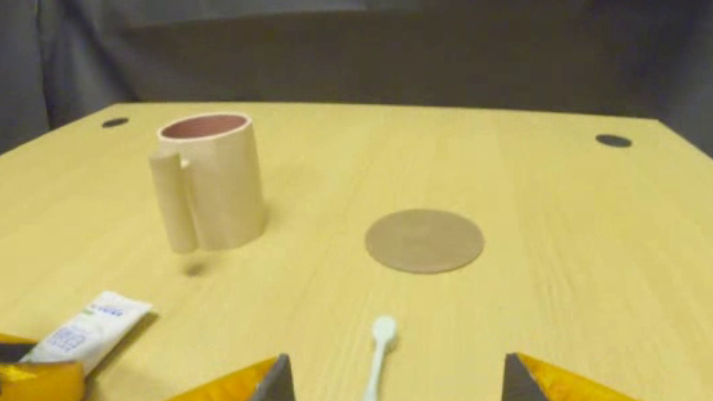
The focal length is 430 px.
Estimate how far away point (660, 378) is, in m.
0.17
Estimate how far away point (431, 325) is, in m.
0.22
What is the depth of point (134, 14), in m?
0.74
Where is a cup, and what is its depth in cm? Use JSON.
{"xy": [203, 161], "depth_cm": 26.2}
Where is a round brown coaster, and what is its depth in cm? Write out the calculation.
Position in the image: (422, 241)
Endpoints: (366, 241), (484, 241)
Size in pixels = 484 - 366 = 118 px
Physical size ≈ 8.6 cm
Distance = focal length × physical size / size in pixels = 430 × 8.6 / 118 = 31.3 cm
